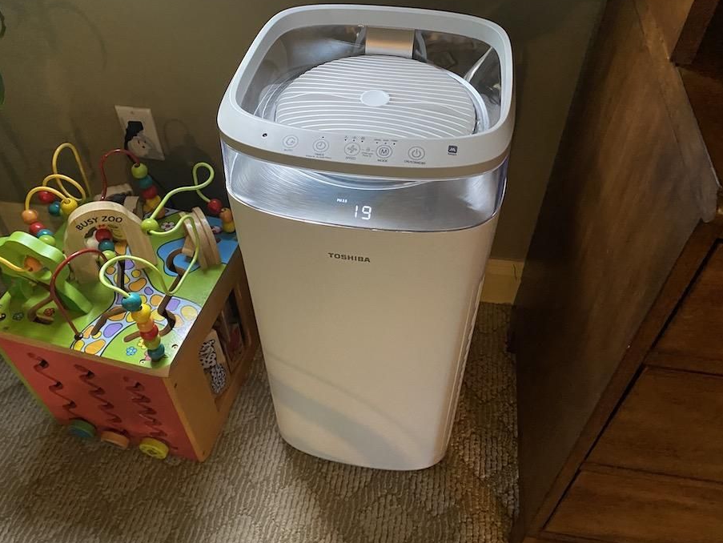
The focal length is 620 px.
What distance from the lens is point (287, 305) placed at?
2.81 ft

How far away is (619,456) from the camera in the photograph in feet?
2.50

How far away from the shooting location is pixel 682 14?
570mm

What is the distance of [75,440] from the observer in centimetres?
120

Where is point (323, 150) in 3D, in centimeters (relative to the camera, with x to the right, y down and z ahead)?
(-4, -13, 69)

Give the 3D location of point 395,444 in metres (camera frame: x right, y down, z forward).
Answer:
(0.06, 0.30, 1.09)

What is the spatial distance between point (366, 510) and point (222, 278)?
489mm

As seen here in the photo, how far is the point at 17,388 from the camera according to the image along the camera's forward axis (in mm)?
1276

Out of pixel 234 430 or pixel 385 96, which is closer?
pixel 385 96

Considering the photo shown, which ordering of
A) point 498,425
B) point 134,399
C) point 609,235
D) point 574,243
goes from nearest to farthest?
point 609,235 < point 574,243 < point 134,399 < point 498,425

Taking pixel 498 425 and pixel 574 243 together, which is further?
pixel 498 425

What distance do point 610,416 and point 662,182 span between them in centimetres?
28

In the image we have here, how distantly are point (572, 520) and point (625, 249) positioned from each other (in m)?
0.47

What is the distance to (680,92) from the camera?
22.2 inches

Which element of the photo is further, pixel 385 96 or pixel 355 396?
pixel 355 396

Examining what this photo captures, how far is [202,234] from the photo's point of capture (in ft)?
3.46

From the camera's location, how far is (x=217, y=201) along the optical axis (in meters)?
1.17

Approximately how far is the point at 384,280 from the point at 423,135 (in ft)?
0.60

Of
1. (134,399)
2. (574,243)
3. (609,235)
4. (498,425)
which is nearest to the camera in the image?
(609,235)

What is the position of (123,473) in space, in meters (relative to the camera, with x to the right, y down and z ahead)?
(-0.45, 0.38, 1.16)

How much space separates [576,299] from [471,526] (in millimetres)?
504

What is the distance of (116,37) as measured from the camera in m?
1.12

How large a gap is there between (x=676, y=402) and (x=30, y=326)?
3.09 feet
